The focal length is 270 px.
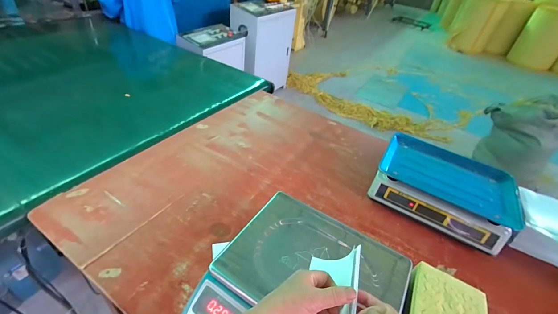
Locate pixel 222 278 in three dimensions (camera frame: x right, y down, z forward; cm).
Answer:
(-9.3, 19.7, 44.0)

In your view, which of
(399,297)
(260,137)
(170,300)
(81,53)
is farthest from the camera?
(81,53)

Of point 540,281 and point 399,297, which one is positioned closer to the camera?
point 399,297

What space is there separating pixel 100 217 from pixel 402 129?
2561mm

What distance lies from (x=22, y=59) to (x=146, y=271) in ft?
7.124

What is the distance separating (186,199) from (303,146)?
41.4cm

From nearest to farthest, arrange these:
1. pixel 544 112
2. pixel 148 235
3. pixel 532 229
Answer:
pixel 148 235 < pixel 532 229 < pixel 544 112

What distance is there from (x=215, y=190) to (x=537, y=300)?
774 mm

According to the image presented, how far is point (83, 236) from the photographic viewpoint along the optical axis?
580 millimetres

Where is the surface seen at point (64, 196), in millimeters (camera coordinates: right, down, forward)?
(-516, 96, 648)

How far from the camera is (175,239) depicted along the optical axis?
0.590m

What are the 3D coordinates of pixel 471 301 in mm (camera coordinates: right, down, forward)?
(325, 243, 455)

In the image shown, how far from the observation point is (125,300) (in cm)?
48.6

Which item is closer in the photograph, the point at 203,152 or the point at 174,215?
the point at 174,215

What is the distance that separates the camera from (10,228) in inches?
24.03

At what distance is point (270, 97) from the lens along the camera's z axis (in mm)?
1168

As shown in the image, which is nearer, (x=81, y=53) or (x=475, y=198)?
(x=475, y=198)

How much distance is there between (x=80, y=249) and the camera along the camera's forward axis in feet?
1.828

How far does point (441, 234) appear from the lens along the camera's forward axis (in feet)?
2.215

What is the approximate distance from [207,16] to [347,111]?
5.229 feet

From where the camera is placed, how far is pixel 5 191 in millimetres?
627

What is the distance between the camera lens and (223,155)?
832 mm

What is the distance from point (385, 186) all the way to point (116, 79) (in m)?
1.741
